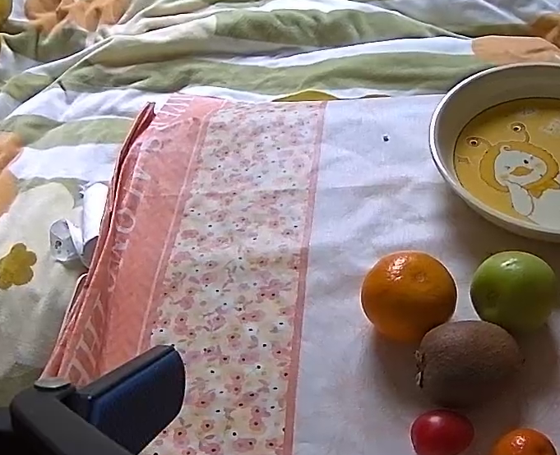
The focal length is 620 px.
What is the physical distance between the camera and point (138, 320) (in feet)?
1.452

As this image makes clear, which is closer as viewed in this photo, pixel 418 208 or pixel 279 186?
pixel 418 208

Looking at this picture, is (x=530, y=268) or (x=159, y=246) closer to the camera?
(x=530, y=268)

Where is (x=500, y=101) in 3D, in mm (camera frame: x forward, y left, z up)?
(508, -192, 112)

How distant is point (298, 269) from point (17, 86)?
0.848 meters

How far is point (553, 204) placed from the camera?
430 millimetres

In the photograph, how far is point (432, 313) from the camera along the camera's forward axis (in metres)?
0.359

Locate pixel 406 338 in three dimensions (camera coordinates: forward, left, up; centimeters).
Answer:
(36.7, -7.7, -6.9)

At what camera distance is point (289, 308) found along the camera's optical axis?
1.393ft

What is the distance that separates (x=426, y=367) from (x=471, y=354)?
27 millimetres

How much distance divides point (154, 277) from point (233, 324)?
8.1 cm

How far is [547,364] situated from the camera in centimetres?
35.5

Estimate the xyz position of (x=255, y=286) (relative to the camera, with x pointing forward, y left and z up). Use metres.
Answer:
(0.444, 0.018, -0.042)

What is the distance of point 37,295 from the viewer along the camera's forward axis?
29.45 inches

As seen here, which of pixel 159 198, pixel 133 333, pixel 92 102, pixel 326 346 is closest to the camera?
pixel 326 346

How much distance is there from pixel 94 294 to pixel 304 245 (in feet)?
0.524

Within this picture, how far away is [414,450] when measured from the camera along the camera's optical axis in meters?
0.339

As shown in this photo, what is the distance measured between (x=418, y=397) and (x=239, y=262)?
170 millimetres

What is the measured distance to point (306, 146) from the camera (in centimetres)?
53.2

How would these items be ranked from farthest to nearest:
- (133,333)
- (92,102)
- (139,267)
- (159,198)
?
(92,102), (159,198), (139,267), (133,333)

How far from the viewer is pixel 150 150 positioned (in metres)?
0.561

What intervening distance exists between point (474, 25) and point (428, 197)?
56.9 centimetres

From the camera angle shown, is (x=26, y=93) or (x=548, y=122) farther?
(x=26, y=93)
